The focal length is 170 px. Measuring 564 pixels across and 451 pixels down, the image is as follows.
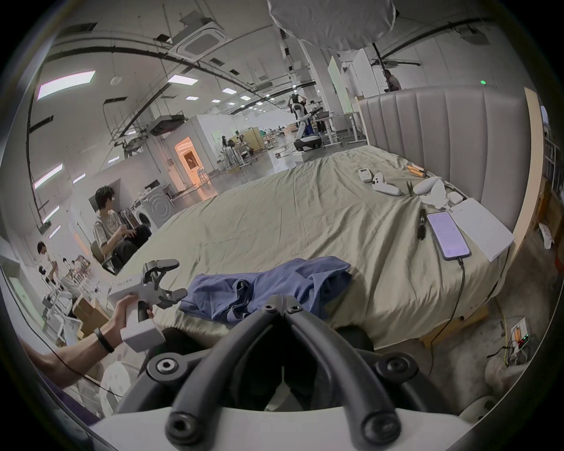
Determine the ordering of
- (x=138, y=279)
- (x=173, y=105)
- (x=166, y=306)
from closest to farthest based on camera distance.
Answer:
1. (x=138, y=279)
2. (x=166, y=306)
3. (x=173, y=105)

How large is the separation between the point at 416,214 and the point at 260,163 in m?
4.90

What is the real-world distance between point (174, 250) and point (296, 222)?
64.3 centimetres

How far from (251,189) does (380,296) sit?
3.157 feet

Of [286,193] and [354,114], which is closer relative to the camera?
[286,193]

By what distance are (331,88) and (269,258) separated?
581.7 cm

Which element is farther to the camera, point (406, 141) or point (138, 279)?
point (406, 141)

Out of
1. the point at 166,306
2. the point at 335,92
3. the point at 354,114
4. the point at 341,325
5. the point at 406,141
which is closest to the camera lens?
the point at 341,325

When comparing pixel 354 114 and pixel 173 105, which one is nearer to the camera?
pixel 354 114

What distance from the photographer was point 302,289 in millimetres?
265

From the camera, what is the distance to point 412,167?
549mm

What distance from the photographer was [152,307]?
0.31 meters

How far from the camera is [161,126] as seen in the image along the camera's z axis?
15.132ft

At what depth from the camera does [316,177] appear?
83.2cm

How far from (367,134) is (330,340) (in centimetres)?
129.2

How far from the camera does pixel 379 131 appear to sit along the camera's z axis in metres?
0.79

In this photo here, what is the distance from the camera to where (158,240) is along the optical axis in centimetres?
99.6

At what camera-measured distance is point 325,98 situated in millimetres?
4114

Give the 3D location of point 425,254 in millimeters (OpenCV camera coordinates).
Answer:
(313, 62, 273)

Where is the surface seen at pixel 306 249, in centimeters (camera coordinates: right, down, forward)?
(6.5, 6.2, 43.9)

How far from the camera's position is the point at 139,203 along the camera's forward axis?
2153mm

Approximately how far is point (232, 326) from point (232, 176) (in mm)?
5100

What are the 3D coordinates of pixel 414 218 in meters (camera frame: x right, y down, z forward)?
(0.355, -0.019, 0.356)
